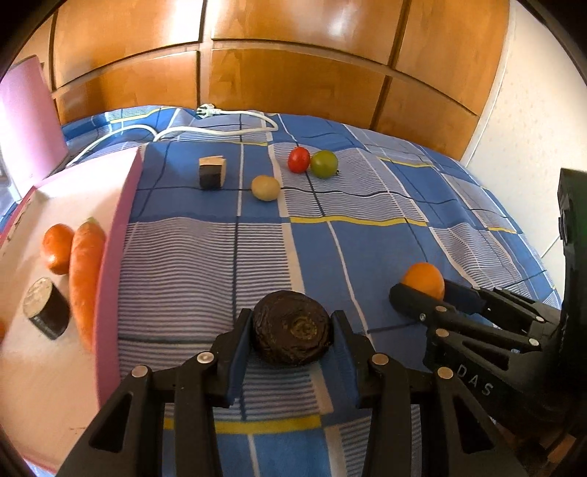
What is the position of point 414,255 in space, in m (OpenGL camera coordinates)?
(0.115, 0.000, -0.190)

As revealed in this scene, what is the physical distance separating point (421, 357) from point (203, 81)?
0.519 m

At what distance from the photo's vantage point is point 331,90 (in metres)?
0.374

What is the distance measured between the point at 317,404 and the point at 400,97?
58.8cm

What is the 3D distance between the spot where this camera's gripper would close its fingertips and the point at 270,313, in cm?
2.7

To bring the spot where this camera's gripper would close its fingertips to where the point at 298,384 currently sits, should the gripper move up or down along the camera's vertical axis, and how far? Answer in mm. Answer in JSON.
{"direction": "down", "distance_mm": 34}

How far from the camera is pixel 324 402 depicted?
3.97 inches

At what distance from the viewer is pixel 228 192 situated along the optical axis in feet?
0.683

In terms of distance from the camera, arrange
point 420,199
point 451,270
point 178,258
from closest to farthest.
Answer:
point 178,258 < point 451,270 < point 420,199

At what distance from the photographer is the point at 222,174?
20.5 cm

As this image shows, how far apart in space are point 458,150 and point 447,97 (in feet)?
0.661

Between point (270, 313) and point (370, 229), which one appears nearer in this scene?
point (270, 313)

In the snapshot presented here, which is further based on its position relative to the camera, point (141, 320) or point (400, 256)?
point (400, 256)

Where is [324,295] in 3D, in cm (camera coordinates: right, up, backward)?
(2.2, -2.7, -14.9)

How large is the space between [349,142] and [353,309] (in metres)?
0.284

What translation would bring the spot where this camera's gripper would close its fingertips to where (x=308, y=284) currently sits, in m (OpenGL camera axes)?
(0.012, 0.015, -0.023)

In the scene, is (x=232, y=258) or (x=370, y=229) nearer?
(x=232, y=258)

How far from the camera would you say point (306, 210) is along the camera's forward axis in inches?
8.20

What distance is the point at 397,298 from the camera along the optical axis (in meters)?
0.142

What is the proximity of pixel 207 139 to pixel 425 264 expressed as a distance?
0.944 feet

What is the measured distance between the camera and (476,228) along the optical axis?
0.263 metres

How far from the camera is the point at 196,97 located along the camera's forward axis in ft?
1.099

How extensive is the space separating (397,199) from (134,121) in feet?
1.593

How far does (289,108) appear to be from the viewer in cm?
39.6

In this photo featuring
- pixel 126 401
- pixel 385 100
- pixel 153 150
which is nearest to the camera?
pixel 126 401

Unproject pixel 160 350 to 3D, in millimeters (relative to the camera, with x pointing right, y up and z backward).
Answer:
(-74, -54, -104)

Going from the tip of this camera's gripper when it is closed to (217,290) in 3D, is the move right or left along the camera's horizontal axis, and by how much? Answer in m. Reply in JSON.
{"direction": "left", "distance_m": 0.047}
